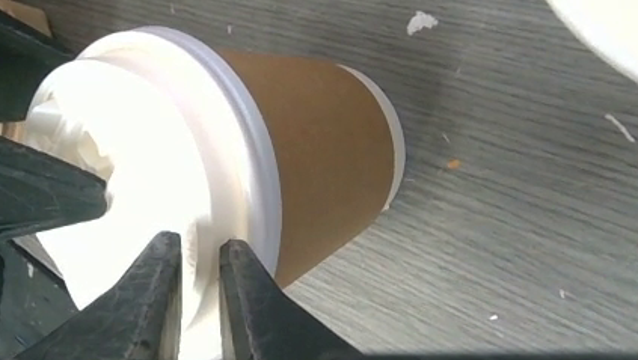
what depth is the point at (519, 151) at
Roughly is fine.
0.20 m.
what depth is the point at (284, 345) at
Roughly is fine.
0.09 m.
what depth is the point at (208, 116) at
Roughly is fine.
0.15 m.
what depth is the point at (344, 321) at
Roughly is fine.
0.26 m.
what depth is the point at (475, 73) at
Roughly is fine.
0.21 m.
